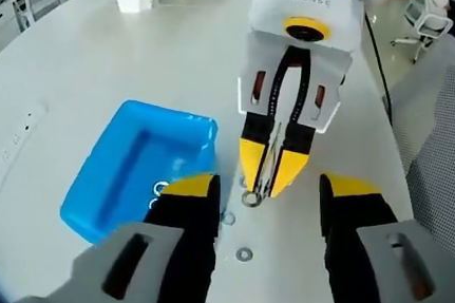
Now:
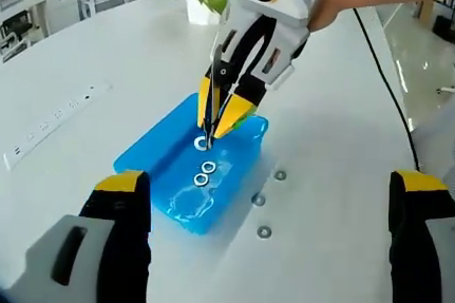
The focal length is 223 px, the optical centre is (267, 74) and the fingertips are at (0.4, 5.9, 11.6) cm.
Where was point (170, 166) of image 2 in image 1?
[120, 195]
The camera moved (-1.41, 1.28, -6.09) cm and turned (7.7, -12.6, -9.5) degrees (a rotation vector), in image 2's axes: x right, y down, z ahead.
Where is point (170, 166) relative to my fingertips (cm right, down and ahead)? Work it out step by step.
In image 1: (120, 195)
Lens distortion: too large to triangulate
Depth ≈ 25.6 cm
Right of the camera ≈ -12.8 cm
Down from the camera ≈ 12.1 cm
From the fingertips = (right, down, depth) - fingertips = (-12.8, 12.1, 25.6) - (0.4, 5.9, 11.6) = (-13.2, 6.2, 14.0) cm
Is that point where the fingertips would close? no
